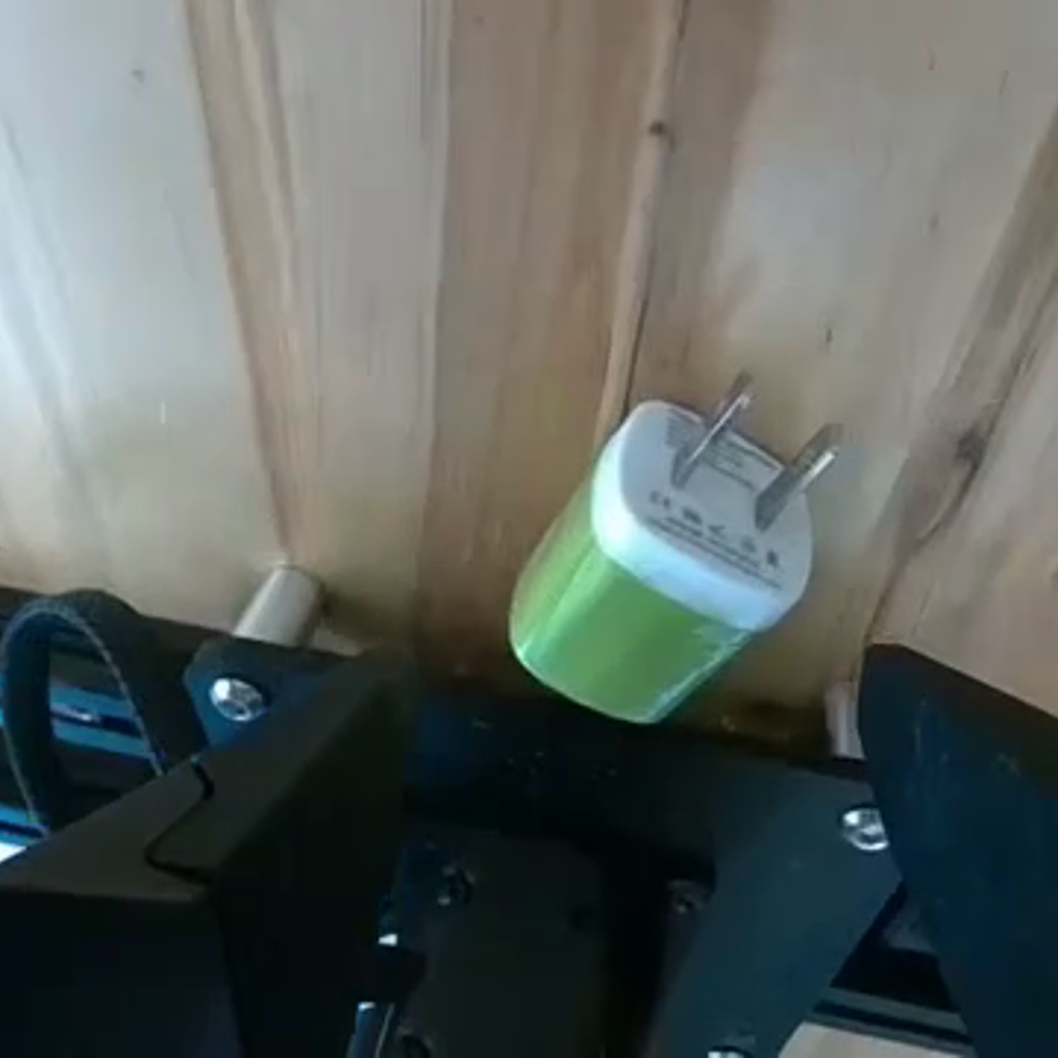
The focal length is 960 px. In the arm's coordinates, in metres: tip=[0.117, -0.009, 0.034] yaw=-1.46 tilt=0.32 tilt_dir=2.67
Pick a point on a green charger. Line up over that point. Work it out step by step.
Green charger: pixel (659, 568)
Spot straight below the gripper: (650, 617)
Gap right in the image ≈ 0.001 m
Gap up in the image ≈ 0.008 m
Image right, in the arm's axes = (cos(yaw), sin(yaw)) = (cos(-1.46), sin(-1.46)) = (0.111, -0.994)
Image up, in the arm's axes = (-sin(yaw), cos(yaw)) = (0.994, 0.111)
Move = gap right × image right + gap up × image up = 0.001 × (0.111, -0.994) + 0.008 × (0.994, 0.111) = (0.008, 0.000) m
Target = tip + move = (0.117, -0.009) + (0.008, 0.000) = (0.125, -0.009) m
Distance to move = √(0.008² + 0.000²) = 0.008 m
Lined up to begin with (within 0.02 m)? 0.008 < 0.02, so yes
